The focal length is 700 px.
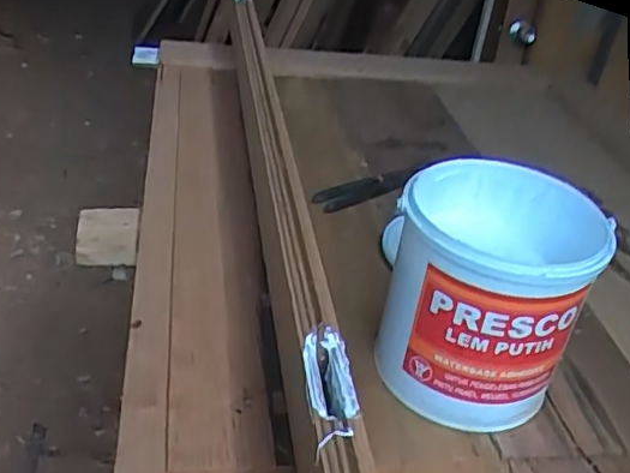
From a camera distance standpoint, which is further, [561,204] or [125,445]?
[561,204]

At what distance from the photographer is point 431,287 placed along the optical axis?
0.604 meters

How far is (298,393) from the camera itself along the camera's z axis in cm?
64.6

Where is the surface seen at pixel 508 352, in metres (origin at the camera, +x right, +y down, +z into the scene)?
(0.167, 0.100, 0.606)

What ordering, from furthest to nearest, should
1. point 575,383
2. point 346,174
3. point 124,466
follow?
point 346,174, point 575,383, point 124,466

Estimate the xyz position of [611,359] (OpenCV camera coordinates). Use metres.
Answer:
(0.323, 0.134, 0.765)

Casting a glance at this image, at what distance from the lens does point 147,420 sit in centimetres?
61.6

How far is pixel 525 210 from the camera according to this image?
0.725 m

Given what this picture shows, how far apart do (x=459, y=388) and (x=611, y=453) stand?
164 mm

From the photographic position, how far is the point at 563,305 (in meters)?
0.593

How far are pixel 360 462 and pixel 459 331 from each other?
17.6 centimetres

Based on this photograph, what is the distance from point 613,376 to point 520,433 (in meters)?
0.155

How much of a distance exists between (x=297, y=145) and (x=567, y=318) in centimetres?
67.0

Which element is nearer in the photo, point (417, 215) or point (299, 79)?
point (417, 215)

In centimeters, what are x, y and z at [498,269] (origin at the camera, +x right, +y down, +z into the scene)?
(15.2, 2.7, 57.9)

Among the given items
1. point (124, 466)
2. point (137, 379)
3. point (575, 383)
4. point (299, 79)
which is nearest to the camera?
point (124, 466)

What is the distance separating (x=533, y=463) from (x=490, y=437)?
4.3cm

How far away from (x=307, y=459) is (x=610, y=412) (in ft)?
1.060

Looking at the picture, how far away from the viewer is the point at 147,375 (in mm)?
659

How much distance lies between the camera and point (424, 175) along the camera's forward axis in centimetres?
69.4

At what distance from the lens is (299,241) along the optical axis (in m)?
0.708

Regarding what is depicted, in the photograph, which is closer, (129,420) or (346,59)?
(129,420)

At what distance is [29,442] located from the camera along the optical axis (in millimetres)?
1597
